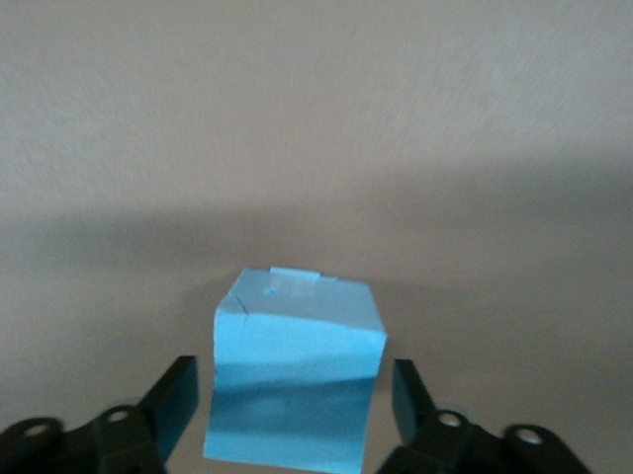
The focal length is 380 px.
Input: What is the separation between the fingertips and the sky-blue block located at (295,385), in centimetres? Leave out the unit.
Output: 3.0
